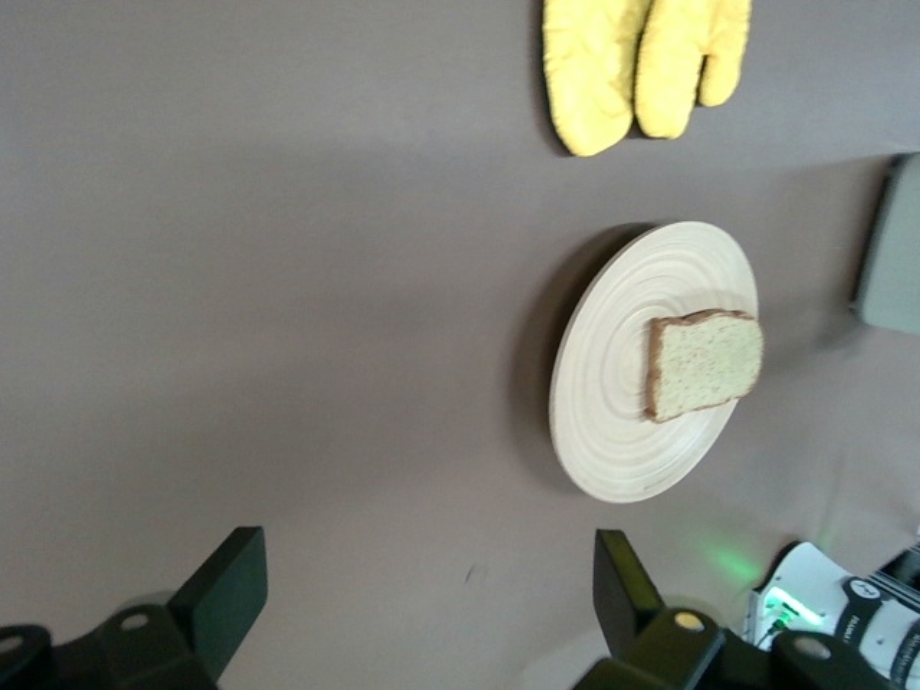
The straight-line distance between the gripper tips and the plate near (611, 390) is 0.45 metres.
